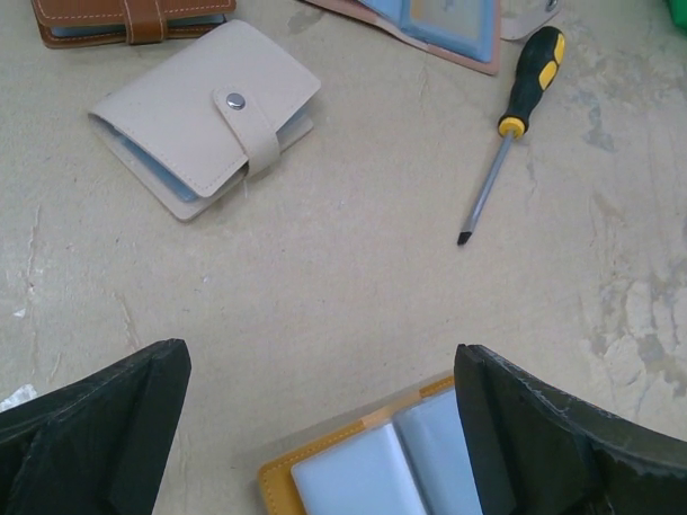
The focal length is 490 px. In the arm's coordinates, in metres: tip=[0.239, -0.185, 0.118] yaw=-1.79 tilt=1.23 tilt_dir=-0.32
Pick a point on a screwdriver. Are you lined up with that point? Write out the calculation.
Screwdriver: pixel (542, 55)
Spot straight below the gripper: (267, 396)
Gap right in the image ≈ 0.179 m
Gap up in the image ≈ 0.245 m
Image right, in the arm's axes = (cos(yaw), sin(yaw)) = (cos(-1.79), sin(-1.79)) = (-0.217, -0.976)
Image up, in the arm's axes = (-sin(yaw), cos(yaw)) = (0.976, -0.217)
Move = gap right × image right + gap up × image up = 0.179 × (-0.217, -0.976) + 0.245 × (0.976, -0.217) = (0.200, -0.228) m
Target = tip + move = (0.239, -0.185) + (0.200, -0.228) = (0.439, -0.413) m
Length of the move = √(0.200² + (-0.228)²) = 0.303 m
Lined up (within 0.02 m)? 0.303 ≥ 0.02, so no
